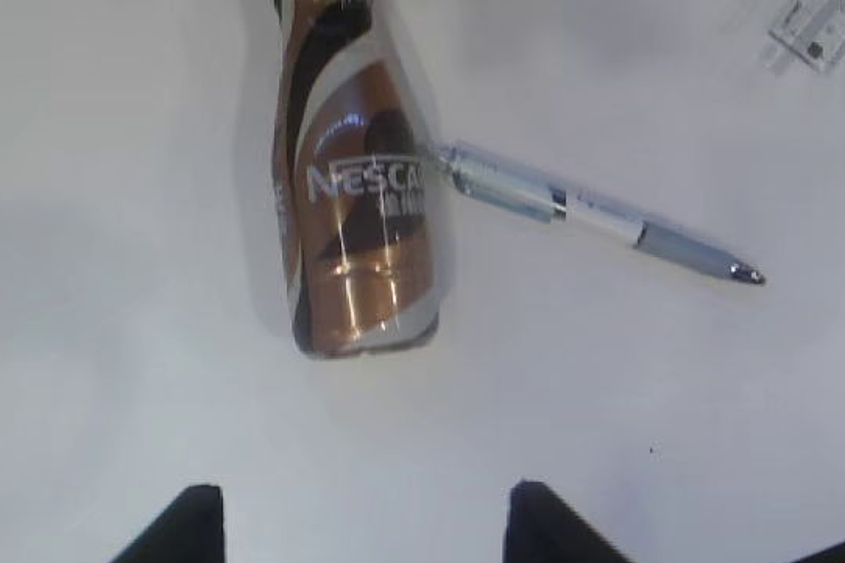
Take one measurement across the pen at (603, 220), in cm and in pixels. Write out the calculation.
Actual size ≈ 14.3 cm
Endpoints: (435, 159), (765, 279)
Size in pixels = √((765 − 435)² + (279 − 159)²) = 351 px
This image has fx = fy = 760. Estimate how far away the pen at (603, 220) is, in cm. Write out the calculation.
Distance from the camera = focal length × actual size ÷ size in pixels = 760 × 14.3 ÷ 351 = 31.0 cm
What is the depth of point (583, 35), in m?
0.315
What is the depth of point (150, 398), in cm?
33.9
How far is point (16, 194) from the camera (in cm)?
33.1
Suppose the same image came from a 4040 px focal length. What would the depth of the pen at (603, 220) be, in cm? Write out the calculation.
Distance from the camera = focal length × actual size ÷ size in pixels = 4040 × 14.3 ÷ 351 = 164.6 cm
